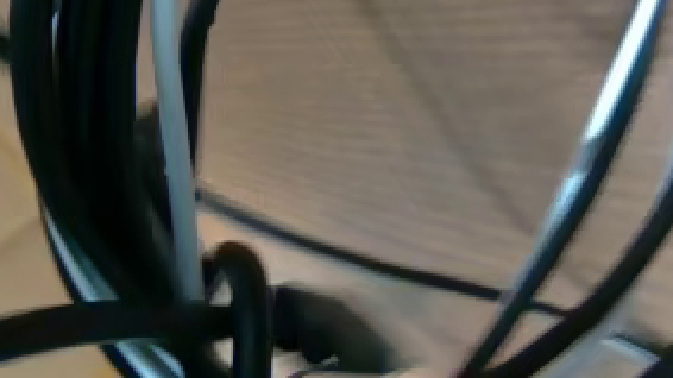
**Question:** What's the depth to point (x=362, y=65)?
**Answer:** 24 centimeters.

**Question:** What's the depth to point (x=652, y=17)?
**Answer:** 16 centimeters.

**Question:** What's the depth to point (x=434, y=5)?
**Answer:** 20 centimeters.

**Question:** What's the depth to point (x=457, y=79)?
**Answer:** 21 centimeters.

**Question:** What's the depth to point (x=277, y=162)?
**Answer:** 32 centimeters.

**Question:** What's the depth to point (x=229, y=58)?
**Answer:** 29 centimeters.

